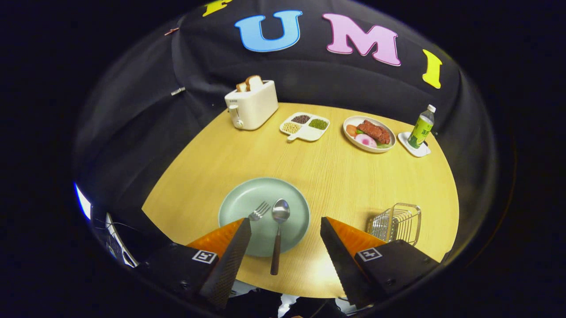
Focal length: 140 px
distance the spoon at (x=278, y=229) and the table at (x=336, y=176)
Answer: 20.6 cm
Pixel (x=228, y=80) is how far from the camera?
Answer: 66.3 cm
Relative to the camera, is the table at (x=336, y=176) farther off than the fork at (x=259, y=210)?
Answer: Yes
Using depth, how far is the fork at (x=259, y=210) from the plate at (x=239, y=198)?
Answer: 6.1 cm
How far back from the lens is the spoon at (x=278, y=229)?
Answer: 27.1 cm
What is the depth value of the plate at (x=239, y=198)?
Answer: 32.4 cm
